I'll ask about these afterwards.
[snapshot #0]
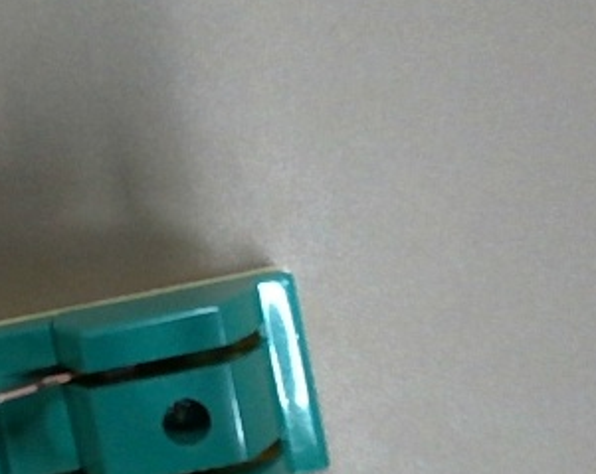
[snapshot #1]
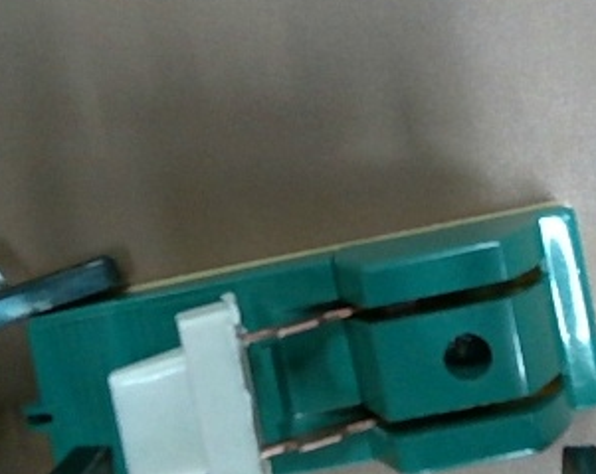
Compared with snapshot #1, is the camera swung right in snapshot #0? Yes.
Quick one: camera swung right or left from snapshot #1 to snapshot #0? Right.
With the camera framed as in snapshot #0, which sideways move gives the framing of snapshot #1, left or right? Left.
